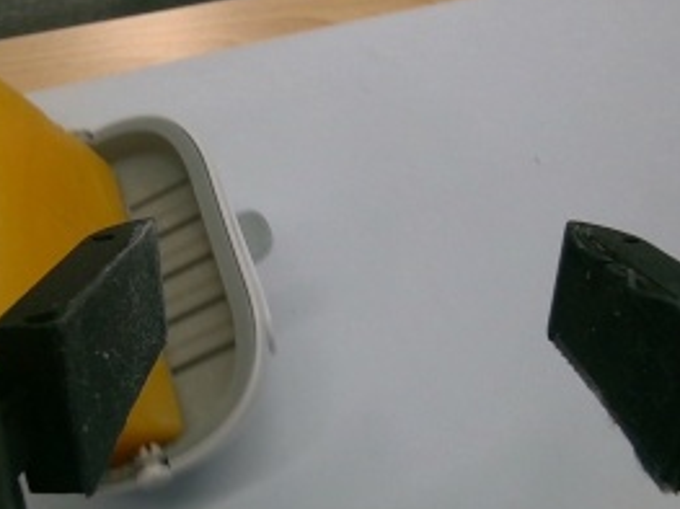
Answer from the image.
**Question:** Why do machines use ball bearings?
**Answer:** They reduce friction between moving parts so that shafts and wheels turn smoothly.

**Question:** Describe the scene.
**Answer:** A pale, ridged dish with rounded corners sits on a plain white surface, with a yellow-orange object resting in it. Two dark gripper fingers reach in from the left and right edges. A strip of light wood shows at the top left.

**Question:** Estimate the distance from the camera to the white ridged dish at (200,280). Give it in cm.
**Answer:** 19.6 cm

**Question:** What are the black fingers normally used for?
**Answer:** Gripping and holding objects

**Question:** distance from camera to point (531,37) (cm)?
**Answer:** 37.1 cm

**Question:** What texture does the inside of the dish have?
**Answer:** Parallel ridges or grooves

